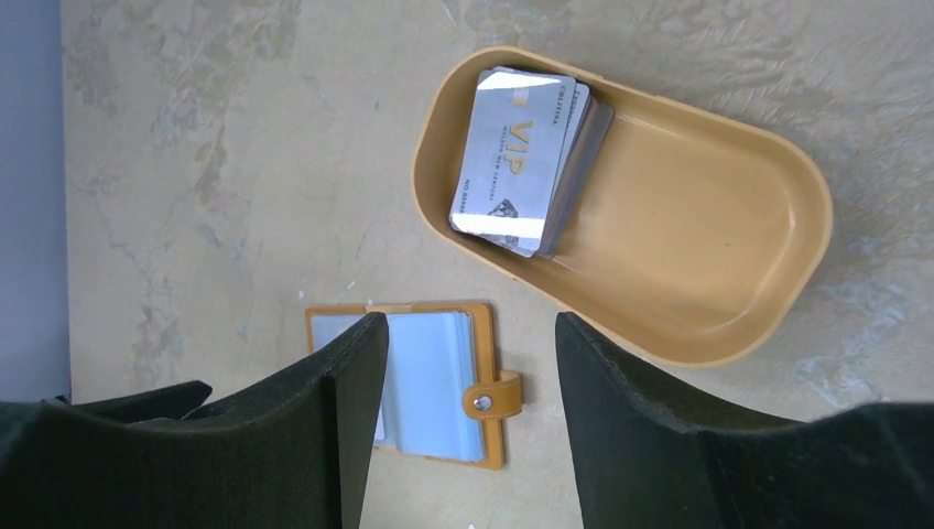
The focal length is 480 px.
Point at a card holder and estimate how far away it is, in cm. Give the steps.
Position in the image: (445, 408)
Opposite edges: (413, 303), (413, 453)
Size in pixels = 453 − 303 = 150 px
True size ≈ 9.9 cm
Distance = focal length × true size / size in pixels = 480 × 9.9 / 150 = 31.7 cm
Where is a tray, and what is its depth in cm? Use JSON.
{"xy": [692, 248], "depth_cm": 23.1}
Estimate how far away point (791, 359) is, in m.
0.218
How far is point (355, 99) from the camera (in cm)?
33.2
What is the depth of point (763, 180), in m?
0.213
